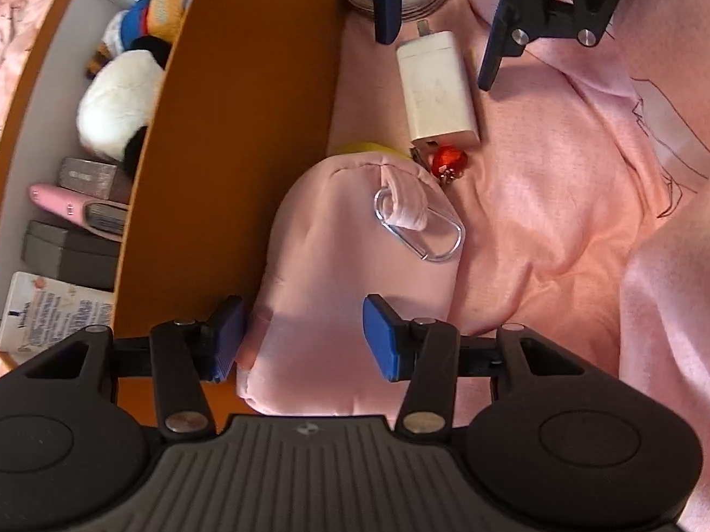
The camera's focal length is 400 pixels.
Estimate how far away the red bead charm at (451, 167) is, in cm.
19.4
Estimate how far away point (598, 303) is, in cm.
13.9
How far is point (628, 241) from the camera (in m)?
0.141
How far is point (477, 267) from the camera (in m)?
0.170
